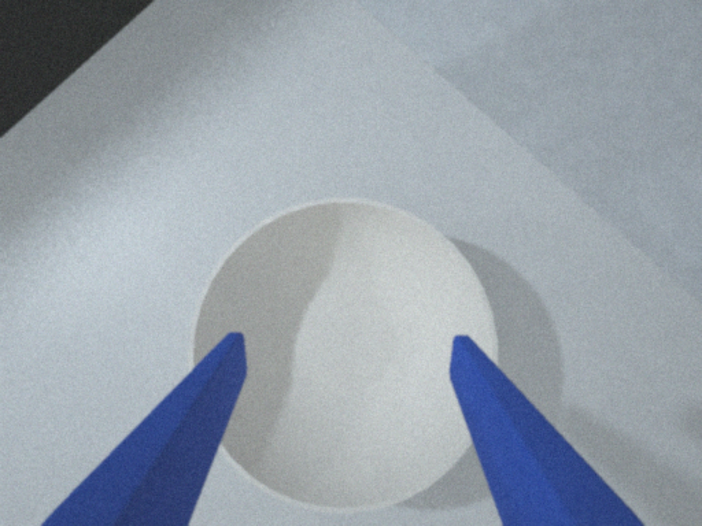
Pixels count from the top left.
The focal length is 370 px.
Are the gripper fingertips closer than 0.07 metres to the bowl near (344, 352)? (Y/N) N.
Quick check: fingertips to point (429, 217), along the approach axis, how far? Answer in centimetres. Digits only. 17
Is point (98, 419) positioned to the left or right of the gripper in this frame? left
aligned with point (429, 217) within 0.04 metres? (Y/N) N.
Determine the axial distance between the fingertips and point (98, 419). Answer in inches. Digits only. 4
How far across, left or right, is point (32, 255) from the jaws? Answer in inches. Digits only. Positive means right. -9
